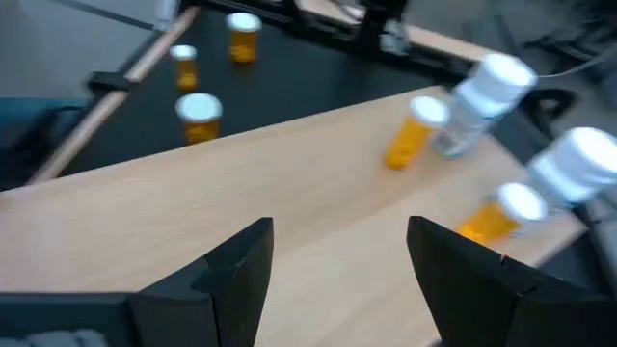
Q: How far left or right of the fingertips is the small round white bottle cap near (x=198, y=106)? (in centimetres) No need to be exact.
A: 14 left
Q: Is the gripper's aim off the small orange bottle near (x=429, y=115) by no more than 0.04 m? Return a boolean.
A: False
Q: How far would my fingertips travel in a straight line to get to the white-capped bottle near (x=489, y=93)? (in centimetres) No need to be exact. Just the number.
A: 19
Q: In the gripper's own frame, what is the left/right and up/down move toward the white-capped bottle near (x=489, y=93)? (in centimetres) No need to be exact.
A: 13 right, then 3 up
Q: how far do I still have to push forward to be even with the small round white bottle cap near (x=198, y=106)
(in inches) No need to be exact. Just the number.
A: 11
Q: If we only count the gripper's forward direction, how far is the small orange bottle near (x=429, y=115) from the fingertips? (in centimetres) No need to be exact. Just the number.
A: 12
